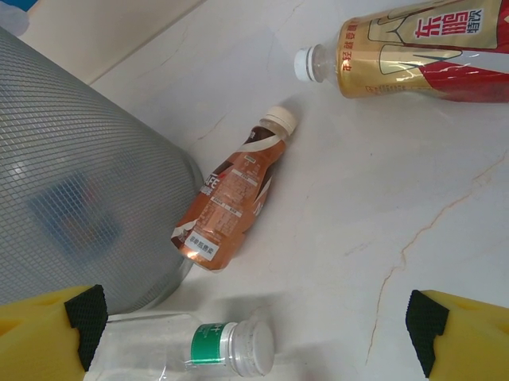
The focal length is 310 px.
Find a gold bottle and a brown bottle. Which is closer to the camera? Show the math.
Gold bottle: at (413, 55), depth ≈ 21.3 cm
Brown bottle: at (231, 202), depth ≈ 26.9 cm
Comparison: 21.3 < 26.9
Closer to the camera: gold bottle
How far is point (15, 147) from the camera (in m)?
0.184
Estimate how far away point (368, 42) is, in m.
0.230
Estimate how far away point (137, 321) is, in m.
0.304
